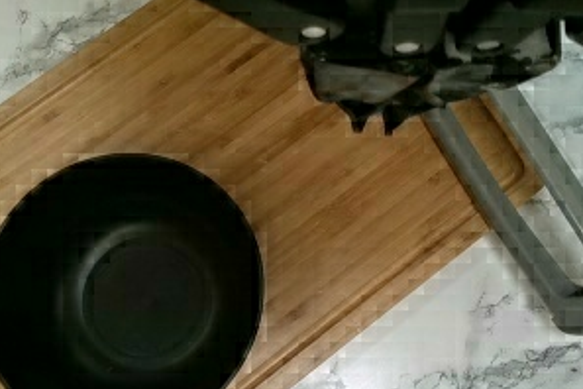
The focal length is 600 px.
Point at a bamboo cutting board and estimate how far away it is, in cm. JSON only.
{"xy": [181, 89], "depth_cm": 45.5}
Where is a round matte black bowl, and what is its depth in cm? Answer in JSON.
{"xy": [122, 285], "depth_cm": 42.3}
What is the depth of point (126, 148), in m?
0.446
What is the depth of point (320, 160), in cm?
43.8
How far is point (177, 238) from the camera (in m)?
0.427
